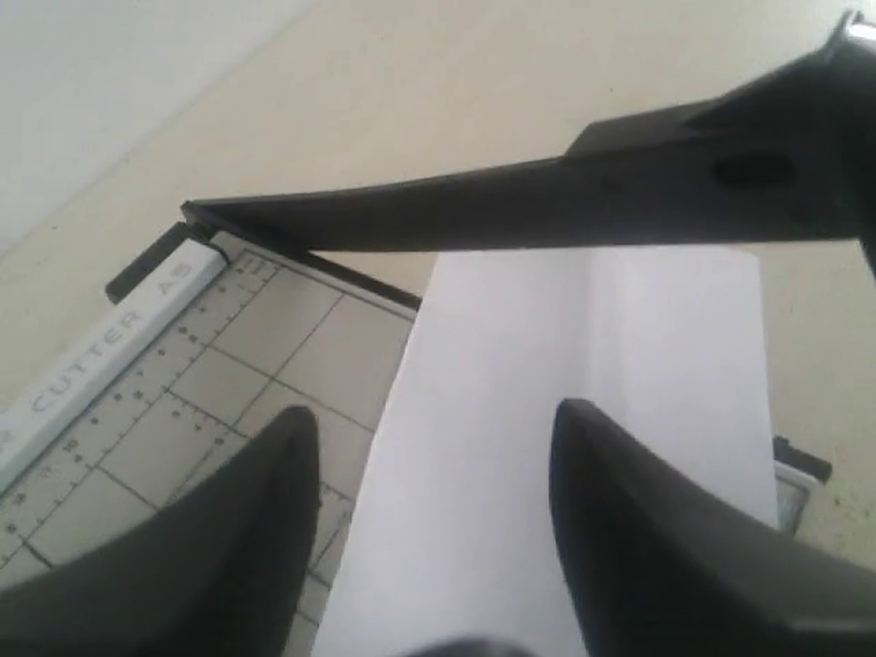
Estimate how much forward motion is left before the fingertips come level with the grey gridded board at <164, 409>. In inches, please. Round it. 4 in
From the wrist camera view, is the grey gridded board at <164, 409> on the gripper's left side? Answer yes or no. yes
